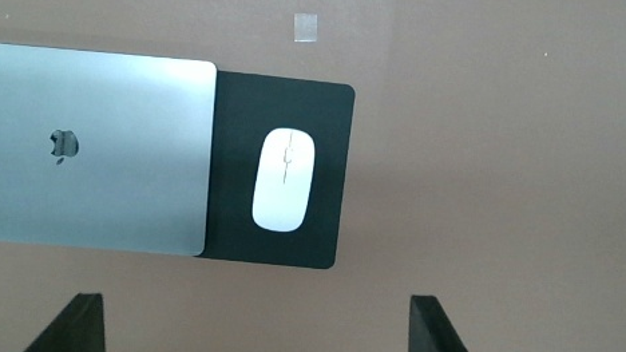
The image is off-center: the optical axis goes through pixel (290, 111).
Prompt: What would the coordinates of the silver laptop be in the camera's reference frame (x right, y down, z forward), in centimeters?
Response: (-25.1, 3.7, 54.6)

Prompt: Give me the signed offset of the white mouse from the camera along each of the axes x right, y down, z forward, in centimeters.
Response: (-0.7, 6.7, 56.3)

